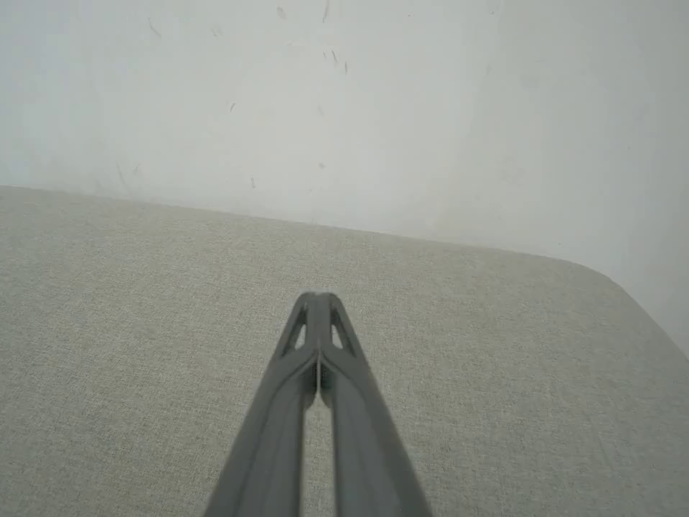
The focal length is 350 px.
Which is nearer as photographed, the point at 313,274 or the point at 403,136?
the point at 313,274

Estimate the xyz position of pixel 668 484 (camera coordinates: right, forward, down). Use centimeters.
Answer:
(22.4, 23.2, 15.5)

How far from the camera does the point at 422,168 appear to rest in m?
0.600

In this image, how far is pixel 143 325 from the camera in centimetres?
28.9

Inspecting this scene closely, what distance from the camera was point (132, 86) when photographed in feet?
1.923

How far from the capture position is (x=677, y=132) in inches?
20.58

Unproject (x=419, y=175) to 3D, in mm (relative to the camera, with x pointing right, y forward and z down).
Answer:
(124, 606, -137)

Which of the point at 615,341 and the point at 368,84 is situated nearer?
the point at 615,341

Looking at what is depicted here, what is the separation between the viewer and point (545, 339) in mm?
342

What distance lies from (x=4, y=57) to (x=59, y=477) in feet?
2.467

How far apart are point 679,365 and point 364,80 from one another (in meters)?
0.515

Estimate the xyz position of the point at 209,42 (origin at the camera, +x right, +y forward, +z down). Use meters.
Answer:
(-0.204, 0.540, -0.326)

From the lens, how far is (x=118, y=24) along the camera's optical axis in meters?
0.540

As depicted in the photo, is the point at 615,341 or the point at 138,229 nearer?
the point at 615,341

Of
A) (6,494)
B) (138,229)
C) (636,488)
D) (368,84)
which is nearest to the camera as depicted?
(6,494)

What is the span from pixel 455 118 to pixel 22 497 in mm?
626

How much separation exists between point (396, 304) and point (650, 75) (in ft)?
1.570

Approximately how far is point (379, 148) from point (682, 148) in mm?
440

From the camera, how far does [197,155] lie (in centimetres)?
63.4

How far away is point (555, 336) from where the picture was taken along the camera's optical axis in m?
0.348

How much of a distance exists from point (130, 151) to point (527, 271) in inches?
27.23

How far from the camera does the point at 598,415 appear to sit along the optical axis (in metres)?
0.273

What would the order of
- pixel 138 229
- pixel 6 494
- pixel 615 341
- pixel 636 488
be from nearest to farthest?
pixel 6 494
pixel 636 488
pixel 615 341
pixel 138 229
